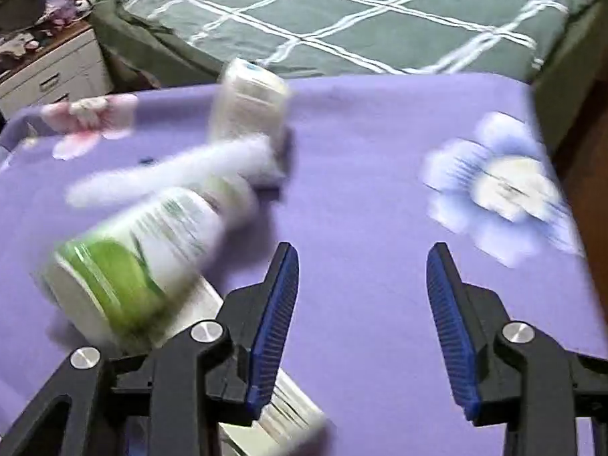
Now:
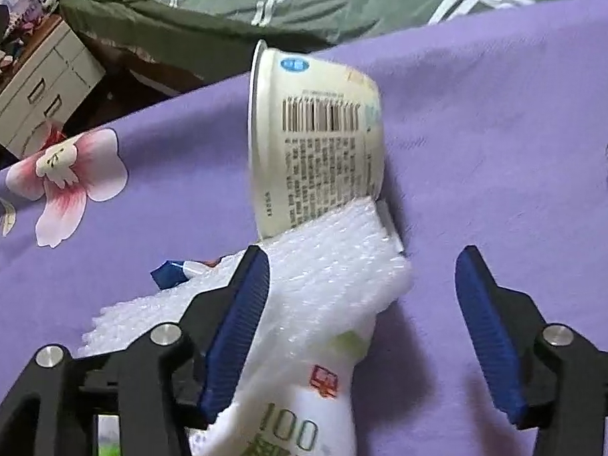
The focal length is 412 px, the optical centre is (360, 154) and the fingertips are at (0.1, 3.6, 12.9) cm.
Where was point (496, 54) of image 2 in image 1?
[377, 96]
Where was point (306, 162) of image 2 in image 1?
[242, 112]
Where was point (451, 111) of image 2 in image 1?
[339, 122]
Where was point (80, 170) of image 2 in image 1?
[103, 116]
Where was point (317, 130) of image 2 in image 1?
[252, 96]
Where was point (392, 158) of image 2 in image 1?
[297, 140]
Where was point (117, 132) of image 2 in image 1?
[138, 97]
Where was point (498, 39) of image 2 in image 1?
[382, 88]
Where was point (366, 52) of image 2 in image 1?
[301, 83]
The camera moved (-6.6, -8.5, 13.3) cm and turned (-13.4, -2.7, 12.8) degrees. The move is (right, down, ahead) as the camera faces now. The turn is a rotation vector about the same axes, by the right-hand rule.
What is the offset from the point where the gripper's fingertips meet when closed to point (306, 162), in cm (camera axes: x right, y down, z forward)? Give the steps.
Same point in image 1: (242, 112)
Lens distortion: small
With the camera's turn undone = (242, 112) rotated by (13.4, 2.7, -12.8) degrees = (240, 39)
Parallax in y = 39 - 162 = -123 px
Pixels from centre = 39 - 154 = -115 px
Depth = (focal length * move down - pixels from centre * move ahead) / parallax = (412 * (-8.5) - (-115) * 13.3) / (-123) = (-3502 - (-1529.5)) / (-123) = -1972.5 / (-123) = 16.0 cm
Right of the camera = (x - centre x) * depth / focal length = (306 - 360) * 16.0 / 412 = -2.1 cm
Down from the camera = (y - centre y) * depth / focal length = (162 - 154) * 16.0 / 412 = 0.3 cm
Offset = (right, down, depth) - fingertips = (-2.1, 0.3, 16.0) - (0.1, 3.6, 12.9) = (-2.2, -3.3, 3.1) cm
Would the fingertips close on that exact spot? no
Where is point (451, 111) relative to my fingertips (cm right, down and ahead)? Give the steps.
Same point in image 1: (339, 122)
Lens distortion: small
With the camera's turn undone = (339, 122) rotated by (13.4, 2.7, -12.8) degrees = (340, 26)
Parallax in x = 340 - 451 = -111 px
Pixels from centre = 340 - 360 = -20 px
Depth = (focal length * move right - pixels from centre * move ahead) / parallax = (412 * (-6.6) - (-20) * 13.3) / (-111) = (-2719.2 - (-266)) / (-111) = -2453.2 / (-111) = 22.1 cm
Right of the camera ~ 5.0 cm
Down from the camera ~ -2.4 cm
Offset = (right, down, depth) - fingertips = (5.0, -2.4, 22.1) - (0.1, 3.6, 12.9) = (4.9, -6.0, 9.2) cm
Would the fingertips close on that exact spot? no
